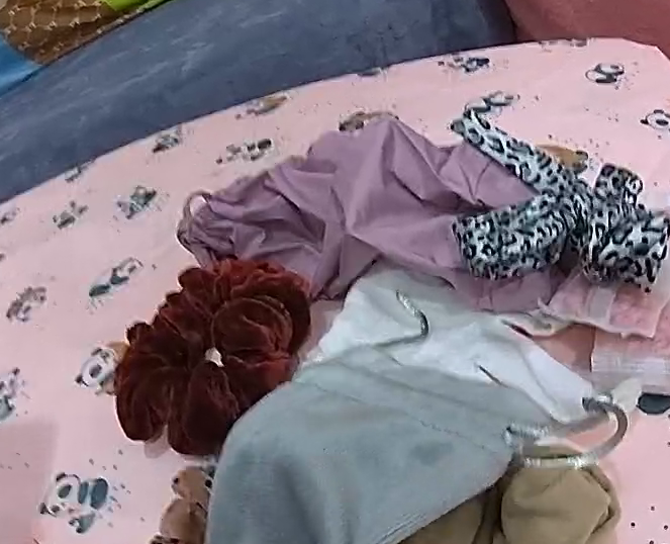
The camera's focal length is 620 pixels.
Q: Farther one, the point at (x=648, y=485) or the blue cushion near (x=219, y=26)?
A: Of the point at (x=648, y=485) and the blue cushion near (x=219, y=26), the one with the larger depth is the blue cushion near (x=219, y=26).
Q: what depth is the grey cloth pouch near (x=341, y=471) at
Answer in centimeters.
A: From the lens, the grey cloth pouch near (x=341, y=471) is about 12.7 cm away.
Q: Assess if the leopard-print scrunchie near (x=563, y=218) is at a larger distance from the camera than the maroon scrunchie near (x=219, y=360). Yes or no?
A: no
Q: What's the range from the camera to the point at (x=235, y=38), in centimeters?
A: The range from the camera to the point at (x=235, y=38) is 63.0 cm.
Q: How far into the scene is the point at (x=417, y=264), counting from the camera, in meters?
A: In camera coordinates, the point at (x=417, y=264) has a depth of 0.197 m.
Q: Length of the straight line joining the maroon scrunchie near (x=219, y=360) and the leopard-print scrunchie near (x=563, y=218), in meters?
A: The vector from the maroon scrunchie near (x=219, y=360) to the leopard-print scrunchie near (x=563, y=218) has a length of 0.130 m.
